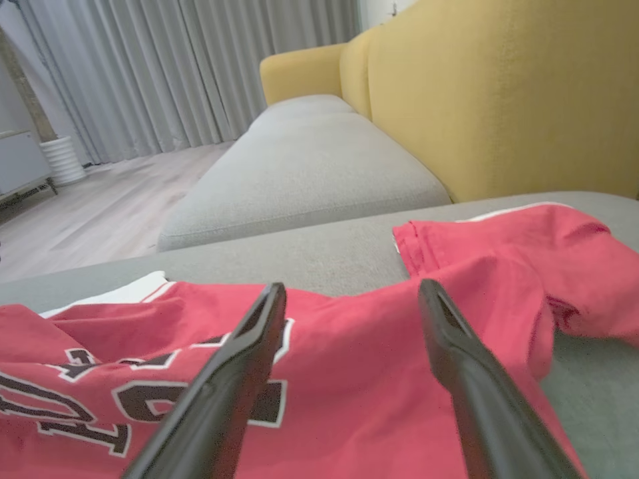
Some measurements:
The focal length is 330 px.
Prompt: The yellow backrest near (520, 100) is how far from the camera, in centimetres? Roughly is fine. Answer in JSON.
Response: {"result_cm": 46}

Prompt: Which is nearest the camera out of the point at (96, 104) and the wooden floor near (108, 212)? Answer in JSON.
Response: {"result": "wooden floor near (108, 212)"}

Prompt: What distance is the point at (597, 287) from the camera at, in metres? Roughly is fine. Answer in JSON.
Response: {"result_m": 0.17}

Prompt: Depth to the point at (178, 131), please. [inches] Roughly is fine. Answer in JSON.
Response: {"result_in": 141}

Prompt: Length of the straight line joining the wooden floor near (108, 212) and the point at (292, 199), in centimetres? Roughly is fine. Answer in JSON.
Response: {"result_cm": 183}

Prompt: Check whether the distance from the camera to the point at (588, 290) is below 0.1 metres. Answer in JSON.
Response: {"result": false}

